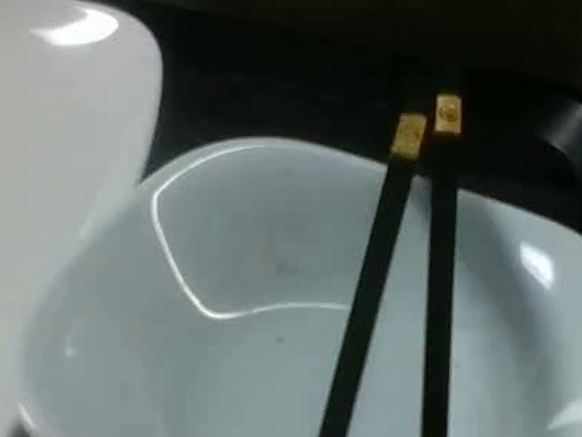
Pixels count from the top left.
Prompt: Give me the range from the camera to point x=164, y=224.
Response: 28.7 cm

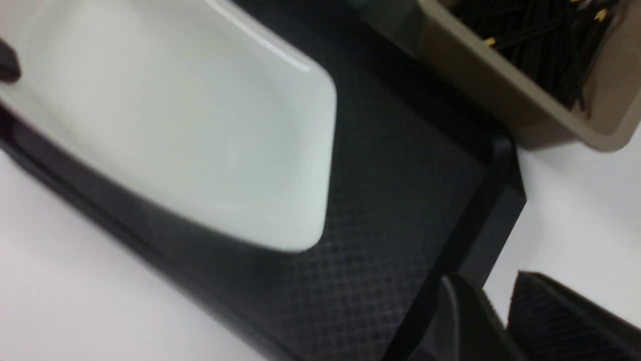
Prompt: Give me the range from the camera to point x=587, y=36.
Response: 49.7 cm

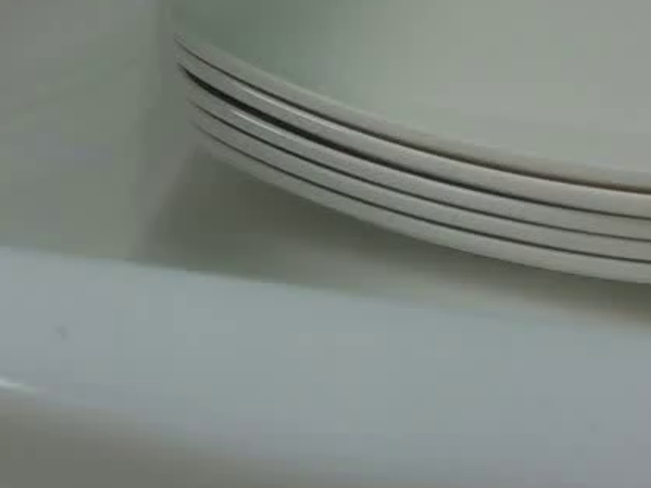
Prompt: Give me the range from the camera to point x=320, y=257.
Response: 41.3 cm

